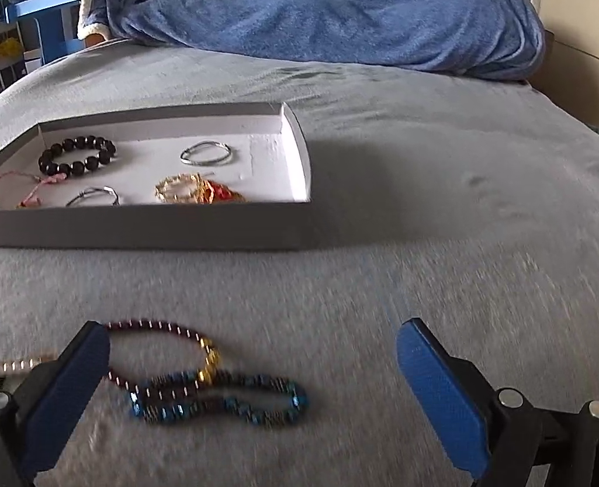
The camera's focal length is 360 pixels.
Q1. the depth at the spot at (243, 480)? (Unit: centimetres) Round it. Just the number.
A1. 12

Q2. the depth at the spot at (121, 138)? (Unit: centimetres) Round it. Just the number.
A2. 35

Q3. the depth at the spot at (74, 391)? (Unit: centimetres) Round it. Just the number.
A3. 8

